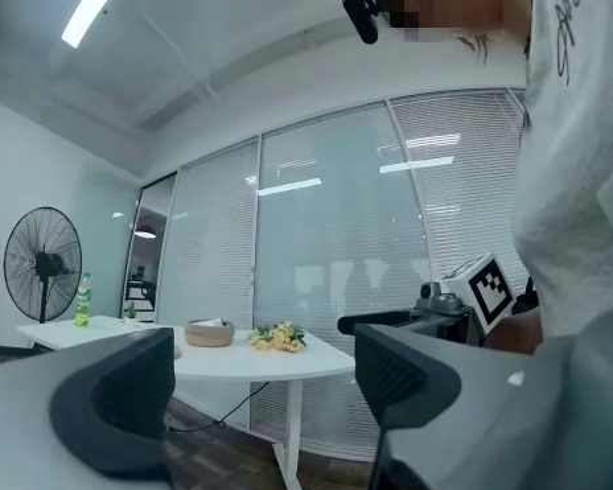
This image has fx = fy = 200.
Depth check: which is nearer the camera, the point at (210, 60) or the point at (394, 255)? the point at (394, 255)
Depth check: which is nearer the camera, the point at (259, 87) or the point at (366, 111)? the point at (366, 111)
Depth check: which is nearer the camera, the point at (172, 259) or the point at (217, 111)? the point at (172, 259)
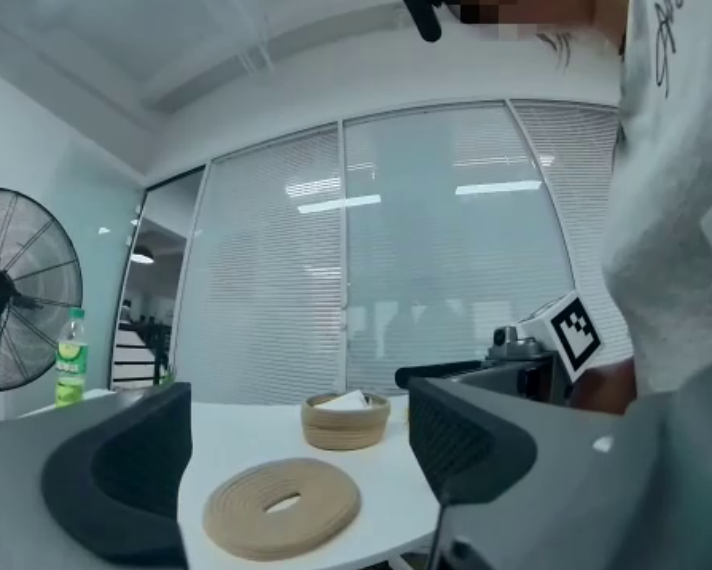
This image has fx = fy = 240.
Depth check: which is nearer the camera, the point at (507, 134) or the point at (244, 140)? the point at (507, 134)
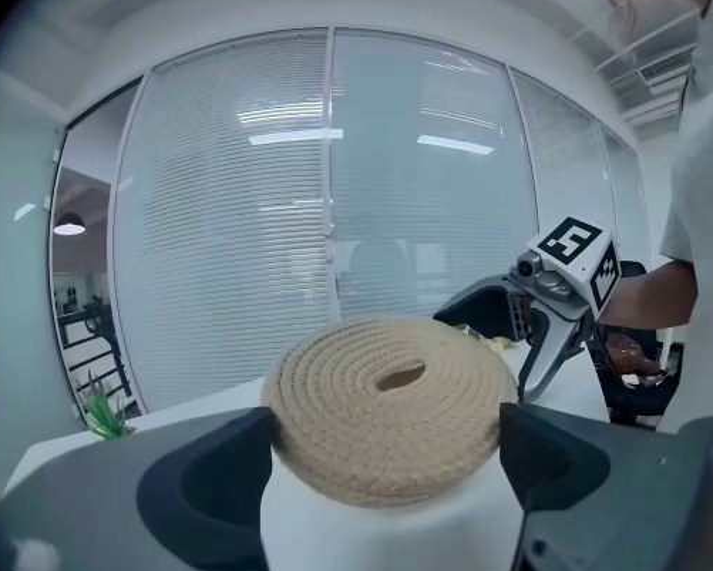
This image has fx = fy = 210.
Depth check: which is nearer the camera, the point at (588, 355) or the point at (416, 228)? the point at (588, 355)
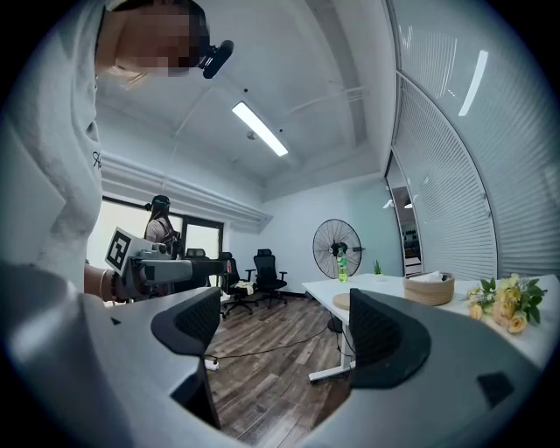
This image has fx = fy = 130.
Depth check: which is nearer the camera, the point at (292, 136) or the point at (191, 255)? the point at (191, 255)
